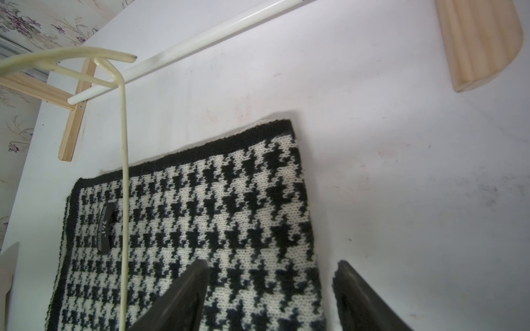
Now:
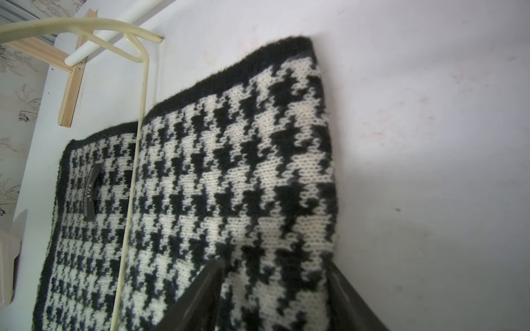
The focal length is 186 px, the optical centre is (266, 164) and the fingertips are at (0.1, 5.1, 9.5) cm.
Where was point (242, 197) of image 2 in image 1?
[246, 234]
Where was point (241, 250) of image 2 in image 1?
[249, 273]
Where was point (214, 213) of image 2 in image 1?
[224, 246]
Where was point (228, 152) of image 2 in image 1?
[234, 200]
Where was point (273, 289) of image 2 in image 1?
[276, 296]
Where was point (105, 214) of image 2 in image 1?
[119, 248]
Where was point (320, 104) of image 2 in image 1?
[298, 168]
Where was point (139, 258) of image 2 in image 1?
[159, 285]
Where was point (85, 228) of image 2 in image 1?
[99, 261]
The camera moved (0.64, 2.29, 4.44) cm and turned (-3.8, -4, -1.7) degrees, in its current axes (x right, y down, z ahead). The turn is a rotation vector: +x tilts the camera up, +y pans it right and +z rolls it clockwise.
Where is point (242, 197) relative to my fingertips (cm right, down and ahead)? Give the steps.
Match in image 1: (246, 234)
Lens distortion: small, but non-square pixels can throw off triangulation
Estimated depth ~ 10.2 cm
Right of the camera = (x - centre x) * depth / focal length = (242 - 266) * 10.2 / 186 = -1.3 cm
Down from the camera = (y - centre y) * depth / focal length = (197 - 164) * 10.2 / 186 = 1.8 cm
From the fingertips = (right, down, depth) - fingertips = (-1.3, 1.8, 10.2) - (0.1, 5.1, 9.5) = (-1.4, -3.3, 0.7) cm
If I closed now, would that point be between the fingertips? no
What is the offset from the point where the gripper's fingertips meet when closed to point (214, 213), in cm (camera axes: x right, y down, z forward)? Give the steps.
Match in image 1: (224, 246)
Lens distortion: small
With the camera's turn undone = (224, 246) rotated by (3.8, 4, 1.7) degrees = (236, 230)
Parallax in x = 236 - 214 = 22 px
Pixels from centre = 236 - 266 = -30 px
Depth = (focal length * move right - pixels from centre * move ahead) / parallax = (186 * 0.64 - (-30) * 4.44) / 22 = (119.04 - (-133.2)) / 22 = 252.24 / 22 = 11.5 cm
Right of the camera ~ -3.2 cm
Down from the camera ~ 2.8 cm
From the fingertips = (right, down, depth) - fingertips = (-3.2, 2.8, 11.5) - (0.1, 5.1, 9.5) = (-3.3, -2.3, 2.0) cm
If I closed now, would that point be between the fingertips? no
